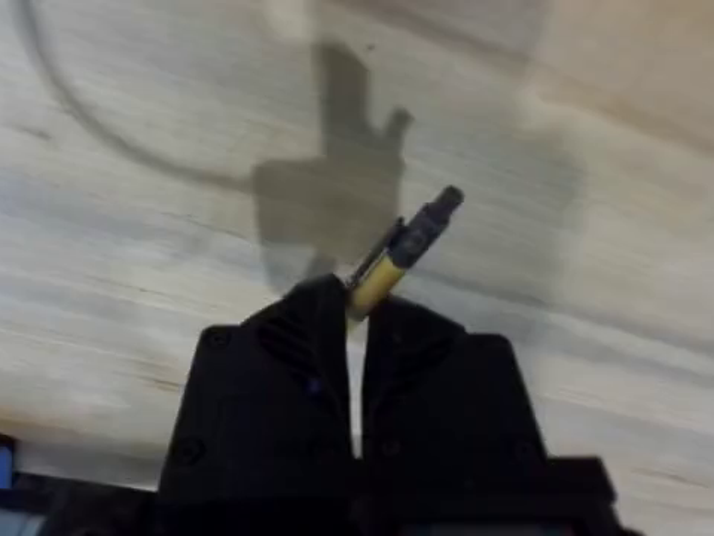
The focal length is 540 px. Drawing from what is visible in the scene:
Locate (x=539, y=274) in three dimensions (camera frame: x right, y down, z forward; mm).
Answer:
(79, 3, 238)

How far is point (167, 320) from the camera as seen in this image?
24.6 centimetres

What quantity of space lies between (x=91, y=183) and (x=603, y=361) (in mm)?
251

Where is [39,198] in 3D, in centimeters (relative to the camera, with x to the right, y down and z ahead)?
(-11.7, -2.6, 19.9)

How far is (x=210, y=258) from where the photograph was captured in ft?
0.729

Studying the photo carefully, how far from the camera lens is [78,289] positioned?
23.0cm

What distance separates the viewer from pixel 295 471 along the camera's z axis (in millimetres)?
105

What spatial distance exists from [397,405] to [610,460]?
0.937ft

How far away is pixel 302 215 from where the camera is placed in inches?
8.26

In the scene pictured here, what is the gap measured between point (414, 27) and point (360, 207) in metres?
0.069

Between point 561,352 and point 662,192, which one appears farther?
point 561,352

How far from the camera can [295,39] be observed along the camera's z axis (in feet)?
0.540

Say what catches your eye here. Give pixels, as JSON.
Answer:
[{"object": "yellow pen", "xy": [393, 258]}]

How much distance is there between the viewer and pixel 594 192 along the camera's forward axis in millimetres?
209

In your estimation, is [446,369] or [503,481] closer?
[503,481]

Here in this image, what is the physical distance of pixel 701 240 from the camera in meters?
0.228

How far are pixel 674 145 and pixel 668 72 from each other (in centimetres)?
3.0

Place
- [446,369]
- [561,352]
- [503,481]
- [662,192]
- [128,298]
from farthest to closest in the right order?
[561,352] > [128,298] > [662,192] > [446,369] > [503,481]
